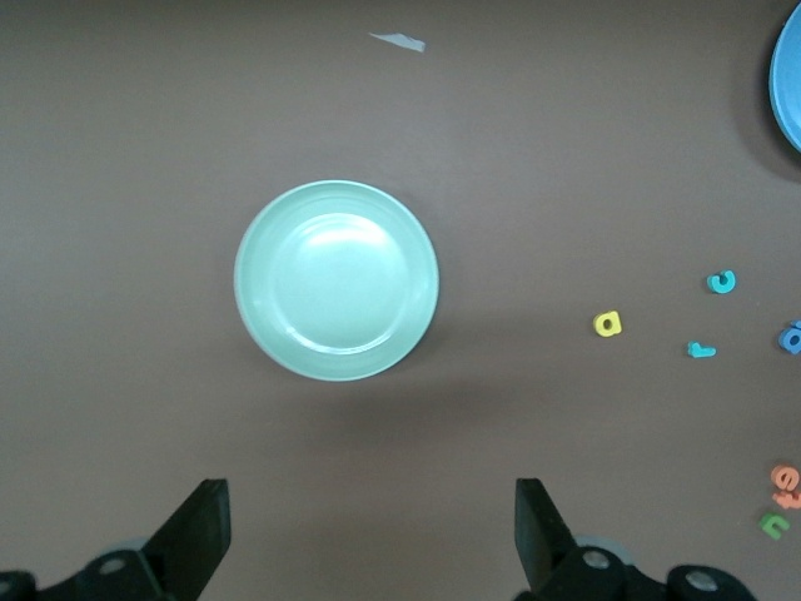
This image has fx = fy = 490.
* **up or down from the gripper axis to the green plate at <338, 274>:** up
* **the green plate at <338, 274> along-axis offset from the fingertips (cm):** 33.7
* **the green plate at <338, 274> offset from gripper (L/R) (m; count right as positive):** -0.057
